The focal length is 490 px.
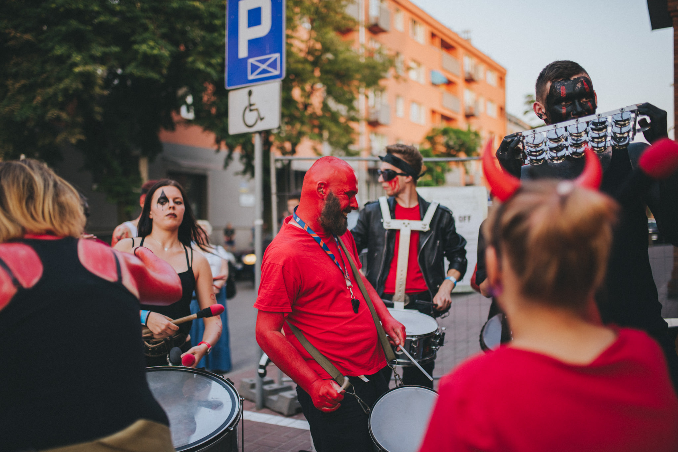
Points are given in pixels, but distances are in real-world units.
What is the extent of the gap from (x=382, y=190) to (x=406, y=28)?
27179 millimetres

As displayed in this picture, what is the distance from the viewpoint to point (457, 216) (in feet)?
21.4

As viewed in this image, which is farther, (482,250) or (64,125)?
(64,125)

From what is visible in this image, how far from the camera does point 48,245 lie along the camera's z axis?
1.35 meters

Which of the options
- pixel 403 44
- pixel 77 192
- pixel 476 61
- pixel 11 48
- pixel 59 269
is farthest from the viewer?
pixel 476 61

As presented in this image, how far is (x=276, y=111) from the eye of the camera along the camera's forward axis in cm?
416

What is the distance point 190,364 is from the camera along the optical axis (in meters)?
2.20

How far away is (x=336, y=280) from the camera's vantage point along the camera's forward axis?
2.35 m

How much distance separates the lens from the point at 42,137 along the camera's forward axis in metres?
12.6

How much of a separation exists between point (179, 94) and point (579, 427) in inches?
641

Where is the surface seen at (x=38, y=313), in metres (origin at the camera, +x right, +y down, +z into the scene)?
(-0.77, 0.23, 1.26)

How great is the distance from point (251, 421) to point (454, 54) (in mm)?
40927

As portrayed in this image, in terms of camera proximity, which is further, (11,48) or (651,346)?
(11,48)

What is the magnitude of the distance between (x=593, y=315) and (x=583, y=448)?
26 centimetres

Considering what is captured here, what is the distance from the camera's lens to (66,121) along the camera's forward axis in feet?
40.2

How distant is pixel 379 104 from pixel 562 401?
2936cm

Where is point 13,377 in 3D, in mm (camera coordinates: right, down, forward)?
(-834, 388, 1257)

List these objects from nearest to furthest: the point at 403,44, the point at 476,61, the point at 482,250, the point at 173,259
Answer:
the point at 482,250 < the point at 173,259 < the point at 403,44 < the point at 476,61

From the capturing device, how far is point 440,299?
3.45m

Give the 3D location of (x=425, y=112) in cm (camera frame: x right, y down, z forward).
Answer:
(618, -805, 3494)

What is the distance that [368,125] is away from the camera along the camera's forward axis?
95.6 feet

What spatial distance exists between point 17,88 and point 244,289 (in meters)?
7.56

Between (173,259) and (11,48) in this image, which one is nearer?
(173,259)
